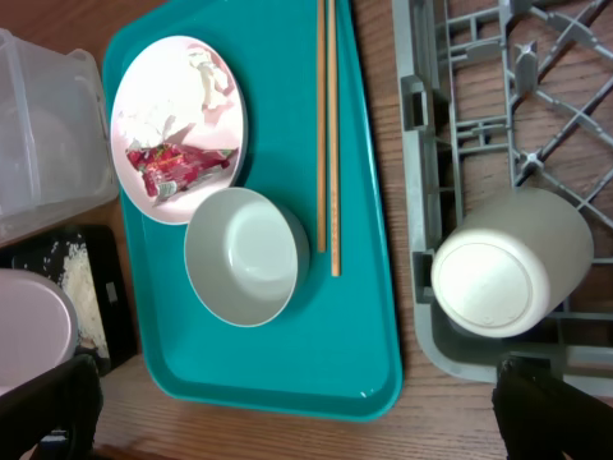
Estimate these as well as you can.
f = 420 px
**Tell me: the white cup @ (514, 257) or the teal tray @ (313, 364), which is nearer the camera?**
the white cup

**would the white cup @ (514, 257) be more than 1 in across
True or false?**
true

